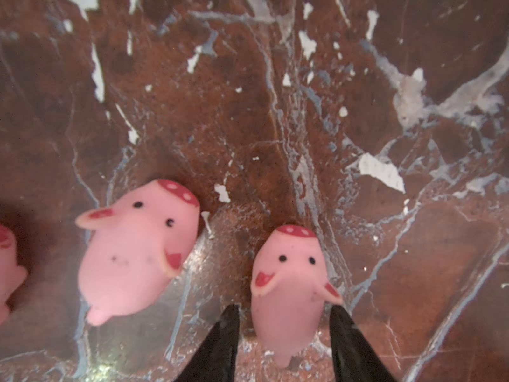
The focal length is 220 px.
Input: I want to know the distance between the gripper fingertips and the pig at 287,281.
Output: Approx. 2.1 centimeters.
